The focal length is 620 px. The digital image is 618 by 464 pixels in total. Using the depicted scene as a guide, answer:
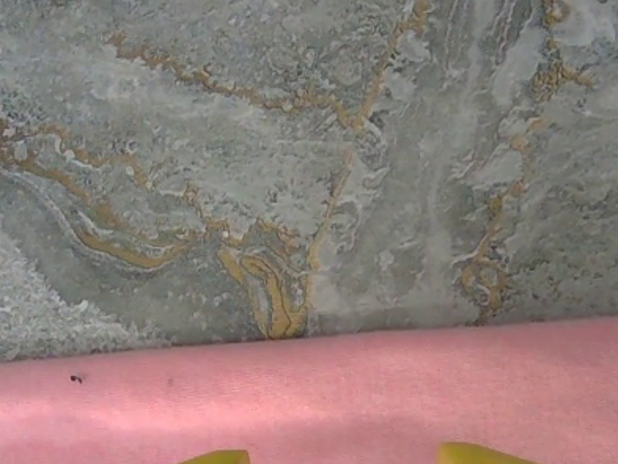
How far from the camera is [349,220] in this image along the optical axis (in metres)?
0.145

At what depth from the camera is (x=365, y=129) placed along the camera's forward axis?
0.143 meters

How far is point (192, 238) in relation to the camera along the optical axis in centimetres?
15.9

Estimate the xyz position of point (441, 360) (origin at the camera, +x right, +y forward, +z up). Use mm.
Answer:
(29, 133, -28)

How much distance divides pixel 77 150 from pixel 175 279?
1.82 inches

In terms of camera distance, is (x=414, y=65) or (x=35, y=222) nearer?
(x=414, y=65)

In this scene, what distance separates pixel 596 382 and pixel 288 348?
6.9 cm

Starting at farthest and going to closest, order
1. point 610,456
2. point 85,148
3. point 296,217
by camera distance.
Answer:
point 85,148
point 296,217
point 610,456

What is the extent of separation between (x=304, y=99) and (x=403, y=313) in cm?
5.6

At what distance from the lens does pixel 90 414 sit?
16.4 centimetres

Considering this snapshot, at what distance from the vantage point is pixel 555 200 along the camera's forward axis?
0.129 m

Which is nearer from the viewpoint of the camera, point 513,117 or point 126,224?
point 513,117

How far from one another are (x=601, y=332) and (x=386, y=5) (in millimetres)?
86

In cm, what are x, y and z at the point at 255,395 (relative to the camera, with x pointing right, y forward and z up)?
(-1.3, 14.9, -4.0)

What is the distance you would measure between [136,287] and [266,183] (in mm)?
46

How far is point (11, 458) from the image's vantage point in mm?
173

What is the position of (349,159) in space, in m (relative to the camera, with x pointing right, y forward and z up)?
(0.010, 0.144, 0.017)

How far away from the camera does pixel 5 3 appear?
0.180 meters

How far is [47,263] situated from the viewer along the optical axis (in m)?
0.176

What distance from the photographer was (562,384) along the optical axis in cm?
12.5

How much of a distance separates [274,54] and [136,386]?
91 millimetres

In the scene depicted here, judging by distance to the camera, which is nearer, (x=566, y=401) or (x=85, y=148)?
(x=566, y=401)

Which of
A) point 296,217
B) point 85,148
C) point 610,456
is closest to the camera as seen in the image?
point 610,456
